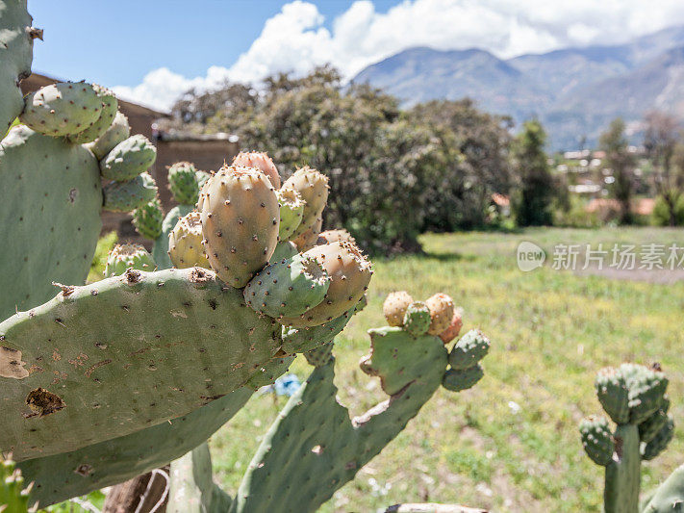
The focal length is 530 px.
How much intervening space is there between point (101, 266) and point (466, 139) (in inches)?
739

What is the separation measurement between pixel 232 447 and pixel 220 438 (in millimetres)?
197

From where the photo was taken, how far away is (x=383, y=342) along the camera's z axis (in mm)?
1564

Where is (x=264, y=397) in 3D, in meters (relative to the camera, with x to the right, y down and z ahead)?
(-0.62, 1.12, 4.22)

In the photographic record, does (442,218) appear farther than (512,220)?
No

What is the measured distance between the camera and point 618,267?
10847mm

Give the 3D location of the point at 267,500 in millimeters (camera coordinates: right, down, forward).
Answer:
(-196, 646, 1398)

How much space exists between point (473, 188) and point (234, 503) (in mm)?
19530

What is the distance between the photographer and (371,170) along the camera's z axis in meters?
12.1

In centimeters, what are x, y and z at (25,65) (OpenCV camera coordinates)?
(-67, -40, 112)

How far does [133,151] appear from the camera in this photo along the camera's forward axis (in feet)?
4.37

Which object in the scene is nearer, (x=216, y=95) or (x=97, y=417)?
(x=97, y=417)

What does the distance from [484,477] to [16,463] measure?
9.35 feet

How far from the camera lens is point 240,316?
0.73 meters

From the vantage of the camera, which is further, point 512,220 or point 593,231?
point 512,220

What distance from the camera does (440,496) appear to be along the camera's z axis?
305 centimetres

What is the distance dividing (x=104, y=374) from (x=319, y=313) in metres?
0.35

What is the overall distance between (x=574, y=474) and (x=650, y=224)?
25.2m

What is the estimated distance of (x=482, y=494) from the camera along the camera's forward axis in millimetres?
3091

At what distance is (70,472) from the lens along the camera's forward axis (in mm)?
1073

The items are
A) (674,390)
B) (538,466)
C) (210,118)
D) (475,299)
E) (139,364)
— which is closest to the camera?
(139,364)

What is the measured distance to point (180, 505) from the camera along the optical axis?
4.30ft

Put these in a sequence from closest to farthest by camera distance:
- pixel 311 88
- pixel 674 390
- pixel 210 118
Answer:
pixel 674 390
pixel 311 88
pixel 210 118
